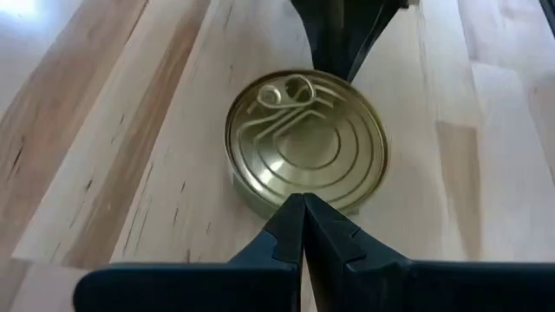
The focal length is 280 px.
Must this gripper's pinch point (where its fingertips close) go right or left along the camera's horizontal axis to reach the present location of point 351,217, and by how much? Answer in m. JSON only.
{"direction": "right", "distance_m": 0.032}

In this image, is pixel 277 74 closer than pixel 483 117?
Yes

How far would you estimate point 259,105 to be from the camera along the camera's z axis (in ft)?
0.49

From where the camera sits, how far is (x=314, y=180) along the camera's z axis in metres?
0.14

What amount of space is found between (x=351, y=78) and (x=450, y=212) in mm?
103

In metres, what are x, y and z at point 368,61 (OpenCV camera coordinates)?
(0.069, -0.075, 0.219)

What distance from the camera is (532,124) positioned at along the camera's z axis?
0.700 ft

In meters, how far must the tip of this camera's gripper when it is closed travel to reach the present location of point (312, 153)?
0.04

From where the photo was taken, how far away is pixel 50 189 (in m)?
0.15

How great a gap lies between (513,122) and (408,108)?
0.279ft

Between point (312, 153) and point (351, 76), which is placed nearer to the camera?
point (312, 153)

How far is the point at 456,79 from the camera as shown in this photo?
0.22 m

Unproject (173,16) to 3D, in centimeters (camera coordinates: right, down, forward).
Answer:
(-8.0, -10.8, 21.2)

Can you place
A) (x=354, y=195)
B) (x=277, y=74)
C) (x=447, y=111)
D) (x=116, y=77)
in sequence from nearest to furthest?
(x=354, y=195), (x=277, y=74), (x=116, y=77), (x=447, y=111)

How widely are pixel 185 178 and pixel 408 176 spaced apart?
138 millimetres

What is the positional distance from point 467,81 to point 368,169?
150 millimetres

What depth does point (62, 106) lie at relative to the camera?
0.17m

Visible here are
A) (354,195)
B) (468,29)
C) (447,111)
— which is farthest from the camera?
(468,29)

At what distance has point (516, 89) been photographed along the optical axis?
22.8 cm

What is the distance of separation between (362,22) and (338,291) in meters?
0.14

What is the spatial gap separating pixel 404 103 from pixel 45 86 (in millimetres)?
239

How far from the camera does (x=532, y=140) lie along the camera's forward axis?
0.21 meters

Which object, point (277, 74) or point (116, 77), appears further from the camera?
point (116, 77)

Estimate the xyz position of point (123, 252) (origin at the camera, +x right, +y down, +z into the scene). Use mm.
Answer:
(-78, 47, 139)

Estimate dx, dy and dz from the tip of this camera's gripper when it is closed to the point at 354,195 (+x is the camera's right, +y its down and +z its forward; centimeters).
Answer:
(2.6, -0.1, 2.7)

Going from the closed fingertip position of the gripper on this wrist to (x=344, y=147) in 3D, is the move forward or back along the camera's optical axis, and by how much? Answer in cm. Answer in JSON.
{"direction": "forward", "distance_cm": 3.7}

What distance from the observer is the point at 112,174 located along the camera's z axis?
0.15 metres
